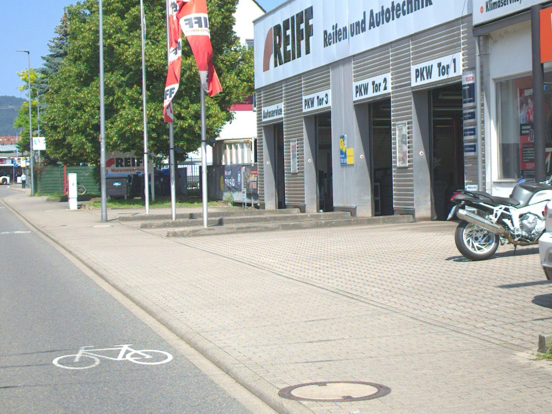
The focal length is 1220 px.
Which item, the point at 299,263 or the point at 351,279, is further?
the point at 299,263

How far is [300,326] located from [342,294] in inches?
108

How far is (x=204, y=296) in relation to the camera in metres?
14.5

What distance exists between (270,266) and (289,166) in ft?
80.8

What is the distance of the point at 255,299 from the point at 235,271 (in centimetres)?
378

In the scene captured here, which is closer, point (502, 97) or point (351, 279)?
point (351, 279)

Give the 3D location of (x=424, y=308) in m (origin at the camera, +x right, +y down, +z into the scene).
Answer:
(1.51, 1.02, 12.48)

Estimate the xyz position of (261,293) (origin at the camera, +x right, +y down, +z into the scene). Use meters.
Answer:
(-0.17, 1.03, 14.70)

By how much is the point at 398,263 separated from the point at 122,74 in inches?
1292

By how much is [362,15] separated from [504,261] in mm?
17074

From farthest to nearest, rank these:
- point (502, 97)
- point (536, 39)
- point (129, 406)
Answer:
point (502, 97)
point (536, 39)
point (129, 406)

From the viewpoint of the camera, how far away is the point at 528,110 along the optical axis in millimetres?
24307

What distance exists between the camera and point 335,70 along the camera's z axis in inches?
1394

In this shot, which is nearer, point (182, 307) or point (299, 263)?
point (182, 307)

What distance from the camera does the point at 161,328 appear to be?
1200cm

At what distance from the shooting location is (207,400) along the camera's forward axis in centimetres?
824

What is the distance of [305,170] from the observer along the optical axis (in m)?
38.9

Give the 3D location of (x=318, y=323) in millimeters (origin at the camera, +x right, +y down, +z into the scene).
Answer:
(405, 1111, 11709)

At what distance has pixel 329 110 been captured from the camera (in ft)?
118

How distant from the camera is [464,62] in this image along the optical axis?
84.6ft

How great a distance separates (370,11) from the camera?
3186 centimetres

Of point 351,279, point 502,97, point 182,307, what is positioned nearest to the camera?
point 182,307

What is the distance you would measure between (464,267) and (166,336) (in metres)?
5.69
